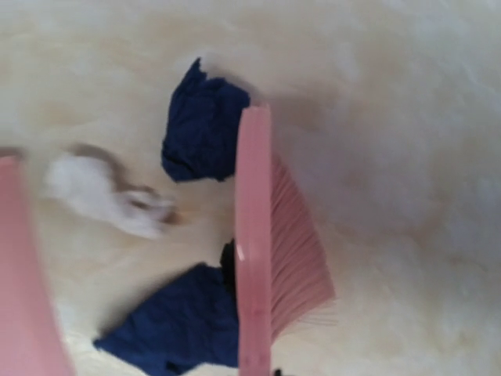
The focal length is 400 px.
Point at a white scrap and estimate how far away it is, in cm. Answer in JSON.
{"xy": [102, 196], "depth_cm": 18.0}
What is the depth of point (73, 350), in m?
0.189
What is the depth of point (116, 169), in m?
0.195
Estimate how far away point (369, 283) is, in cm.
22.4
